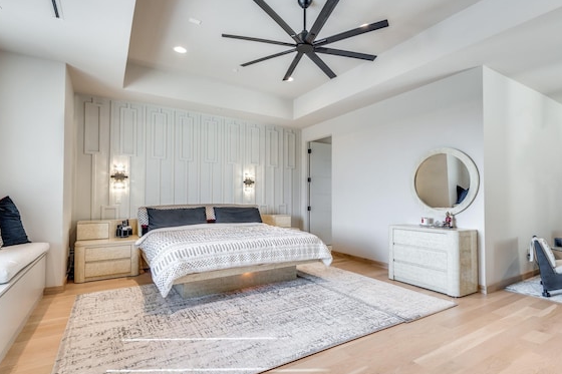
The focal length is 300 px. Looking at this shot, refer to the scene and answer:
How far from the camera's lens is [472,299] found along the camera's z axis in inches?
130

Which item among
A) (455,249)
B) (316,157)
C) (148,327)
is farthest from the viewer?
(316,157)

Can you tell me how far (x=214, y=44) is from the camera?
12.8 ft

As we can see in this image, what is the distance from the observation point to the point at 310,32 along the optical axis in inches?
110

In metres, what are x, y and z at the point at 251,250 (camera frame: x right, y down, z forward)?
(-0.34, 0.74, 3.42)

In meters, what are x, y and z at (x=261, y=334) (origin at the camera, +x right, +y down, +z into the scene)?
(-0.16, 1.25, 2.47)

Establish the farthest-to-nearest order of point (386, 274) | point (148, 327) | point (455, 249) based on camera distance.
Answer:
1. point (386, 274)
2. point (455, 249)
3. point (148, 327)

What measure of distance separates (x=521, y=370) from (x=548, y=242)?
149 inches

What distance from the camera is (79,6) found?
2.61 metres

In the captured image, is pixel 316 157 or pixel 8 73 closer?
pixel 8 73

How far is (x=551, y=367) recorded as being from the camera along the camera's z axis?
6.36ft

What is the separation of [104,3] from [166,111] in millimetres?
2902

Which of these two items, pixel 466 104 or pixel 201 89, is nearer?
pixel 466 104

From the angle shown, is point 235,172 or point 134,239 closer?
point 134,239

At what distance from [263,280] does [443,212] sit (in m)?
2.61

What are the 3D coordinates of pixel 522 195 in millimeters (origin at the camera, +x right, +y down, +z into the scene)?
(3440, 118, 4081)

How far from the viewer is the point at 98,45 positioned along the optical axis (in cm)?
325

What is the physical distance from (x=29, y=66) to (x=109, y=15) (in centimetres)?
163

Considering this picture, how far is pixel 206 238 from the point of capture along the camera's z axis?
12.1ft

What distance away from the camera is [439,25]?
10.9 feet

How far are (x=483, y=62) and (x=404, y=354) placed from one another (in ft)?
11.1

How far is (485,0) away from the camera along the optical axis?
288 centimetres

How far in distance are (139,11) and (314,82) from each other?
2824 mm
